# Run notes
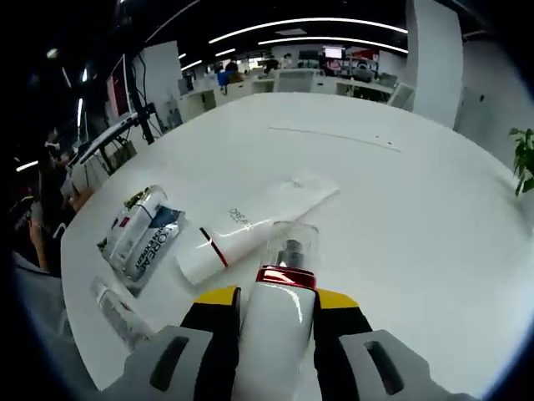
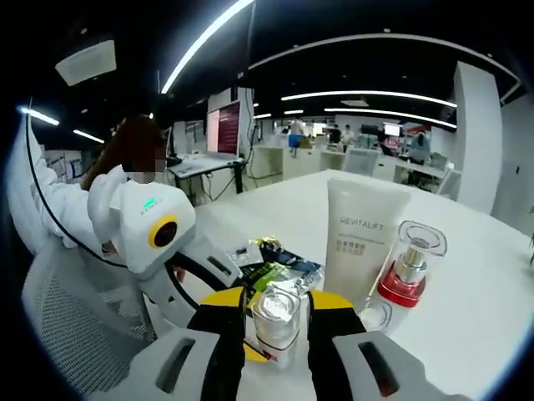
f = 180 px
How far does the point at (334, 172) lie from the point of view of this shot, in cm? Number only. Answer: 107.4
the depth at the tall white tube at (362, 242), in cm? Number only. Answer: 11.7
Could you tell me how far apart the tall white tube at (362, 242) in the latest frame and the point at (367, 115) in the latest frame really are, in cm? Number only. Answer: 585.6
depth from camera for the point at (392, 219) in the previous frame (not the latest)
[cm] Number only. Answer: 16.9
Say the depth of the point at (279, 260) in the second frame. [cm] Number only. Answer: 31.8
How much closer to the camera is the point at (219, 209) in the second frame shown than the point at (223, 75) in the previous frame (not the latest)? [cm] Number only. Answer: 163.4
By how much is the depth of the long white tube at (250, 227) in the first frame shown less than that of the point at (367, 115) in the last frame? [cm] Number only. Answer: 425.2
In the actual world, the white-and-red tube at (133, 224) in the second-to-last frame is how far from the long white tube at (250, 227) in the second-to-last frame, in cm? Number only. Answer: 14.6
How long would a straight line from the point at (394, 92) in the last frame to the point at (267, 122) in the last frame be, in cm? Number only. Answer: 390.2
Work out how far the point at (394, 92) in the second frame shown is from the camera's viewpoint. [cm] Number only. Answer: 311.2
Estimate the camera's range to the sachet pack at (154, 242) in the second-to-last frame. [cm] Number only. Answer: 16.5
